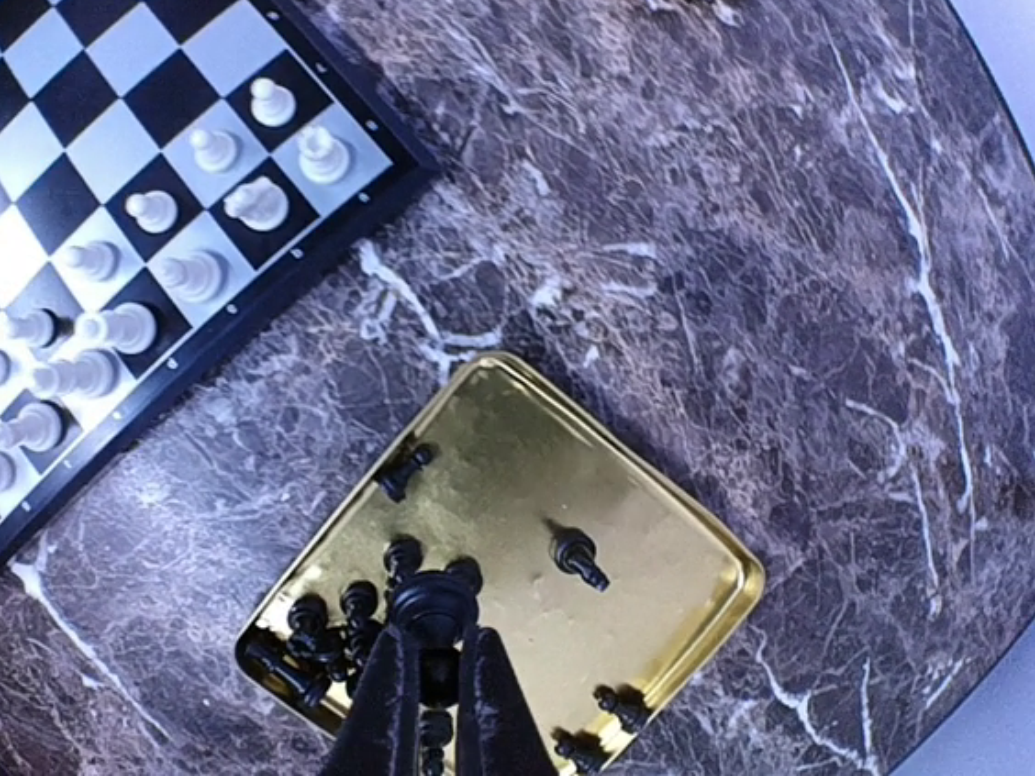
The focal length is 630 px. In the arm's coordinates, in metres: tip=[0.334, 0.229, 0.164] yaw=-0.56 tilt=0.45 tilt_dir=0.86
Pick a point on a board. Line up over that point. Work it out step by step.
Board: pixel (54, 50)
Where the gripper would land: (437, 656)
Gap right in the picture ≈ -0.153 m
Gap up in the picture ≈ 0.176 m
Picture right, in the arm's axes = (cos(yaw), sin(yaw)) = (cos(-0.56), sin(-0.56)) = (0.847, -0.531)
Picture up, in the arm's axes = (-sin(yaw), cos(yaw)) = (0.531, 0.847)
Move = gap right · picture right + gap up · picture up = -0.153 · (0.847, -0.531) + 0.176 · (0.531, 0.847) = (-0.036, 0.230) m
Target = tip + move = (0.334, 0.229) + (-0.036, 0.230) = (0.298, 0.459) m
Length of the move = √((-0.036)² + 0.230²) = 0.233 m
Already lined up (within 0.02 m)? 0.233 ≥ 0.02, so no
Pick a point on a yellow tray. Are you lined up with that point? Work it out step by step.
Yellow tray: pixel (527, 463)
Where the gripper would land: (437, 656)
Gap right in the picture ≈ 0.047 m
Gap up in the picture ≈ 0.001 m
Picture right, in the arm's axes = (cos(yaw), sin(yaw)) = (cos(-0.56), sin(-0.56)) = (0.847, -0.531)
Picture up, in the arm's axes = (-sin(yaw), cos(yaw)) = (0.531, 0.847)
Move = gap right · picture right + gap up · picture up = 0.047 · (0.847, -0.531) + 0.001 · (0.531, 0.847) = (0.040, -0.024) m
Target = tip + move = (0.334, 0.229) + (0.040, -0.024) = (0.374, 0.205) m
Length of the move = √(0.040² + (-0.024)²) = 0.047 m
Lined up (within 0.02 m)? 0.047 ≥ 0.02, so no
